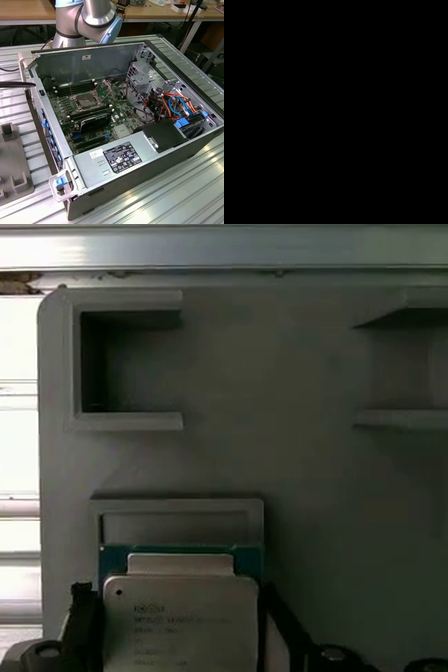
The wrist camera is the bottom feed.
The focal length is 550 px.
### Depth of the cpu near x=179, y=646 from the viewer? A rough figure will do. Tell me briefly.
Roughly 15 cm from the viewpoint.

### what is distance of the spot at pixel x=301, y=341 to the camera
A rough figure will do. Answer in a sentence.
That's 19 cm.

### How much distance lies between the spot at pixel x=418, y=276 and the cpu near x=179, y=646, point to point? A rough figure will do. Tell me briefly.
About 15 cm, straight-line.

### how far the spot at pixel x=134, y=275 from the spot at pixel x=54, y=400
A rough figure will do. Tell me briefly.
Around 5 cm, point to point.

